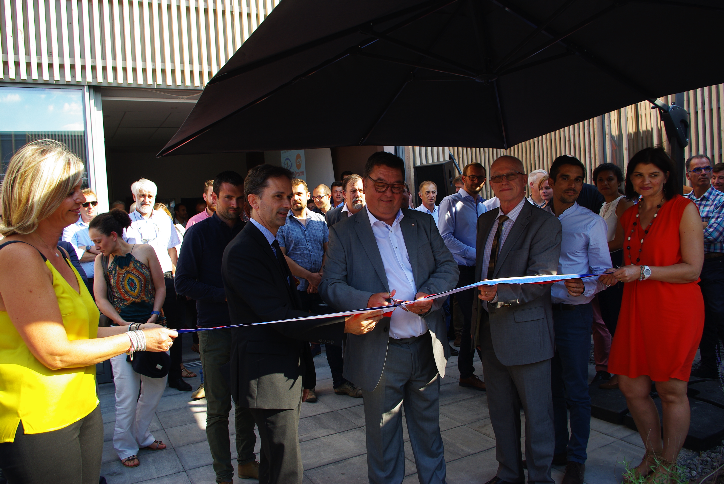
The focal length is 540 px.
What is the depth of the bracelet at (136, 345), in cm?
150.0
